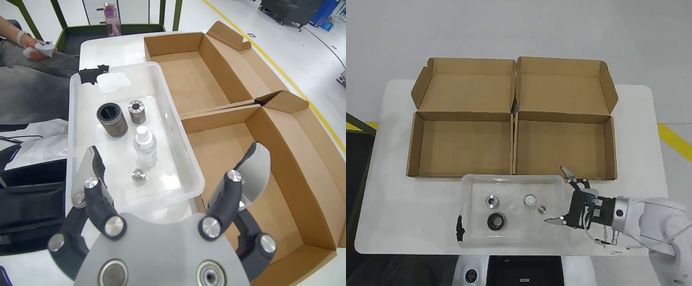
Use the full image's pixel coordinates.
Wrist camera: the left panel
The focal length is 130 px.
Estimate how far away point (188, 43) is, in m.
0.448
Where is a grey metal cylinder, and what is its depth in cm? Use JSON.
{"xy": [136, 110], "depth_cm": 29.7}
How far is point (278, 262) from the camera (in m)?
0.218
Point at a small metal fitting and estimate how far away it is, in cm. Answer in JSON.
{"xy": [139, 176], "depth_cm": 25.7}
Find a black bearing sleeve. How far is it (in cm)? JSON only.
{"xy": [112, 119], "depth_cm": 26.3}
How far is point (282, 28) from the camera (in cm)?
223.5
